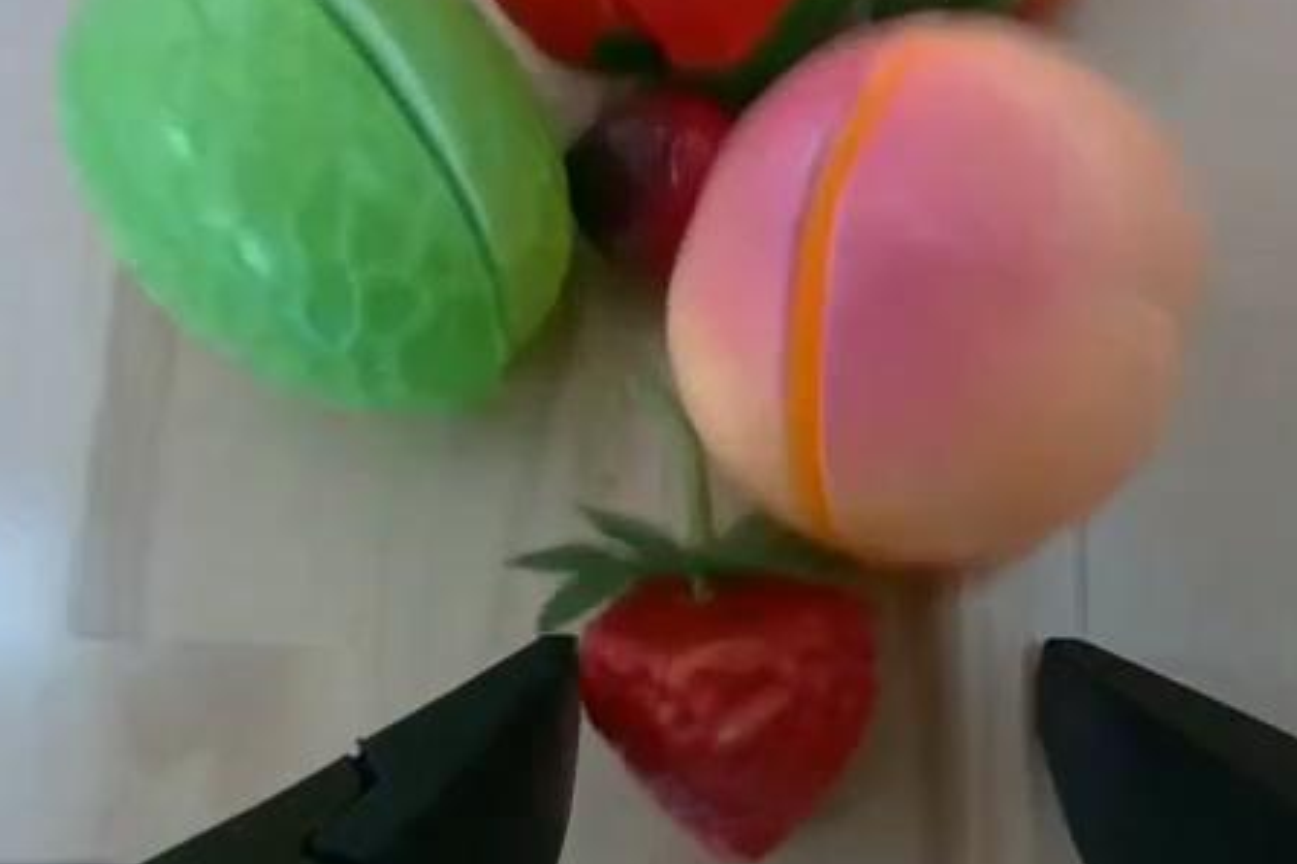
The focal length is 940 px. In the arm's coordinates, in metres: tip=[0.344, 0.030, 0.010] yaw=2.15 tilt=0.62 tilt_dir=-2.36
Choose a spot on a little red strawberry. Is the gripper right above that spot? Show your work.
Little red strawberry: pixel (725, 702)
Spot straight below the gripper: (813, 677)
Gap right in the picture ≈ -0.008 m
Gap up in the picture ≈ -0.003 m
Picture right, in the arm's axes = (cos(yaw), sin(yaw)) = (cos(2.15), sin(2.15)) = (-0.547, 0.837)
Picture up, in the arm's axes = (-sin(yaw), cos(yaw)) = (-0.837, -0.547)
Move = gap right × picture right + gap up × picture up = -0.008 × (-0.547, 0.837) + (-0.003) × (-0.837, -0.547) = (0.007, -0.005) m
New position = tip + move = (0.344, 0.030) + (0.007, -0.005) = (0.351, 0.025) m
Distance to move = √(0.007² + (-0.005)²) = 0.009 m
Lined up (within 0.02 m)? 0.009 < 0.02, so yes
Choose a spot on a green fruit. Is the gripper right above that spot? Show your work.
Green fruit: pixel (318, 178)
Spot straight below the gripper: (813, 677)
Gap right in the picture ≈ -0.045 m
Gap up in the picture ≈ 0.046 m
Picture right, in the arm's axes = (cos(yaw), sin(yaw)) = (cos(2.15), sin(2.15)) = (-0.547, 0.837)
Picture up, in the arm's axes = (-sin(yaw), cos(yaw)) = (-0.837, -0.547)
Move = gap right × picture right + gap up × picture up = -0.045 × (-0.547, 0.837) + 0.046 × (-0.837, -0.547) = (-0.014, -0.063) m
New position = tip + move = (0.344, 0.030) + (-0.014, -0.063) = (0.330, -0.033) m
Distance to move = √((-0.014)² + (-0.063)²) = 0.065 m
Lined up (within 0.02 m)? 0.065 ≥ 0.02, so no
